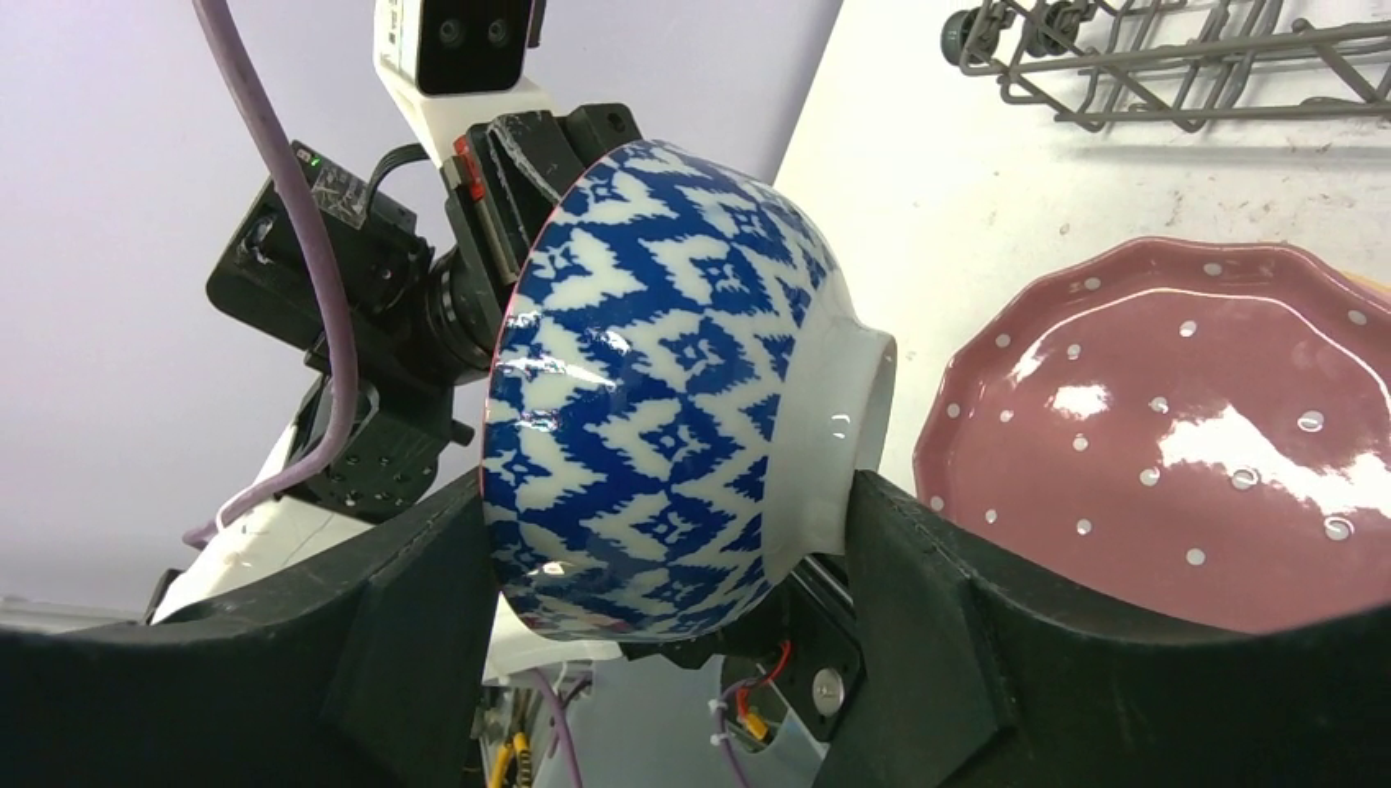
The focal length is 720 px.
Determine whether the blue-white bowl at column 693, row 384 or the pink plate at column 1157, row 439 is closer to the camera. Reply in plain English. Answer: Weighing the blue-white bowl at column 693, row 384 against the pink plate at column 1157, row 439 for camera distance, the nearer is the blue-white bowl.
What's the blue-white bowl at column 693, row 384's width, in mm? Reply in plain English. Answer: Side to side, the width of the blue-white bowl at column 693, row 384 is about 74 millimeters.
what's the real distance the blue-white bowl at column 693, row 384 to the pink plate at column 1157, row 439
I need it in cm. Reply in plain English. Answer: Taking depth into account, the blue-white bowl at column 693, row 384 and the pink plate at column 1157, row 439 are 25.5 centimeters apart.
